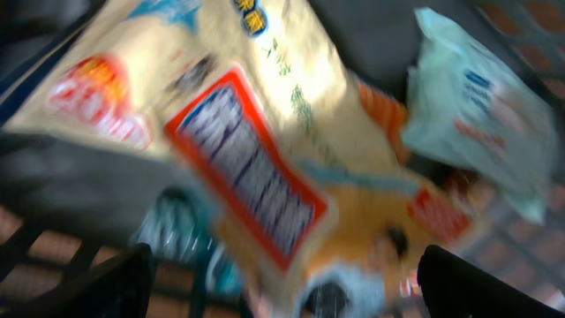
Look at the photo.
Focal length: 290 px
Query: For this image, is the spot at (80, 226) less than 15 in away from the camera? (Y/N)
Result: Y
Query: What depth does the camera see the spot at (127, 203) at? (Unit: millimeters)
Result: 180 mm
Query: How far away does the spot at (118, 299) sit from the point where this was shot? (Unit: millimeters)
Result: 79 mm
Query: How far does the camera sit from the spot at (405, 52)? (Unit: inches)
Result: 7.2 in
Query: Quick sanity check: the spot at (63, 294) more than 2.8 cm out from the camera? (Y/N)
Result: Y
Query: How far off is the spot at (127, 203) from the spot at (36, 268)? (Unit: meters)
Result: 0.053 m
